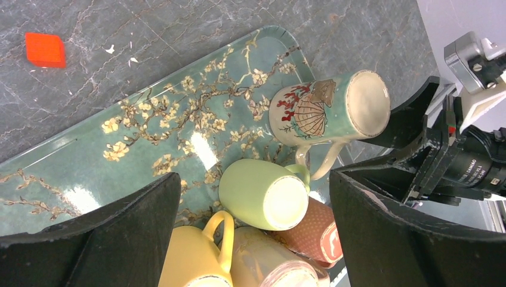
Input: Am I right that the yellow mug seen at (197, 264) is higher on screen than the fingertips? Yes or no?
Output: No.
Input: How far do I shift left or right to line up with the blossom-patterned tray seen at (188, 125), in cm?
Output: The arm's lateral step to align the jaws with the blossom-patterned tray seen at (188, 125) is 8.3 cm left.
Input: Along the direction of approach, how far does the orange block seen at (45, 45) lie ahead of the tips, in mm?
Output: In the pointing direction, the distance still to close between the jaws and the orange block seen at (45, 45) is 146 mm.
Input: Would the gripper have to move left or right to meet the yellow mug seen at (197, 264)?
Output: For alignment with the yellow mug seen at (197, 264), the direction of travel is left.
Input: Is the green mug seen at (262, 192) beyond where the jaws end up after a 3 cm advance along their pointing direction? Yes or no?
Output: yes
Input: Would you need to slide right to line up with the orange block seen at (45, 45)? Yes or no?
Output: no
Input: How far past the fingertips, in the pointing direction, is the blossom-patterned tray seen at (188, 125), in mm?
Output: The fingertips would draw even with the blossom-patterned tray seen at (188, 125) after a forward move of 145 mm.
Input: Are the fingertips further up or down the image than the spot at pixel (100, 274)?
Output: The fingertips are further up in the image.
